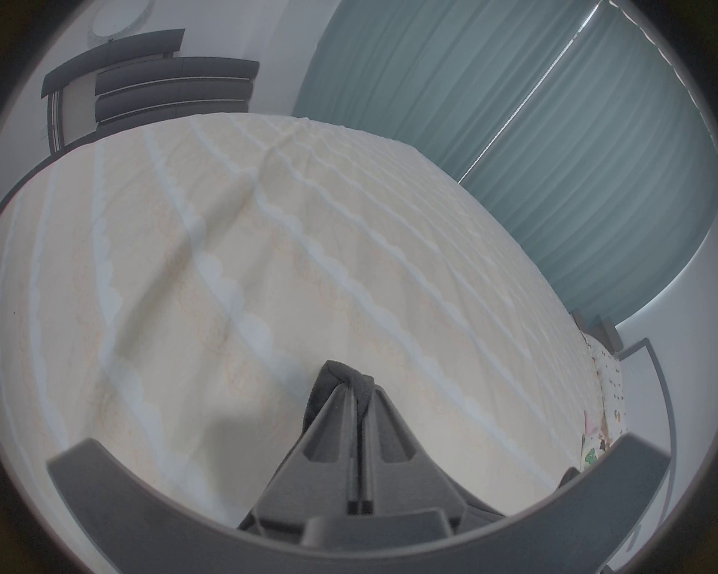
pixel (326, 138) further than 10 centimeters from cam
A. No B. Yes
B.
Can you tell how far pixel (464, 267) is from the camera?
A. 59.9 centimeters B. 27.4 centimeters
B.
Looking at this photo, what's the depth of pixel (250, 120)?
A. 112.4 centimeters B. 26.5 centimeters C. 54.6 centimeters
B.
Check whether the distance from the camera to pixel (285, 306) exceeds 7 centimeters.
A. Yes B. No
A.
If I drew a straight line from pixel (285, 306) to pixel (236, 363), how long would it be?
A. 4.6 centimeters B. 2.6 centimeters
A.
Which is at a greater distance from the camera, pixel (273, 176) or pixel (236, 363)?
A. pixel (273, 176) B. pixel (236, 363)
A.
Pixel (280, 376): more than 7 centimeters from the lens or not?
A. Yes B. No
A.
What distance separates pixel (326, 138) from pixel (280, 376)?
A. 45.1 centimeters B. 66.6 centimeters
A.
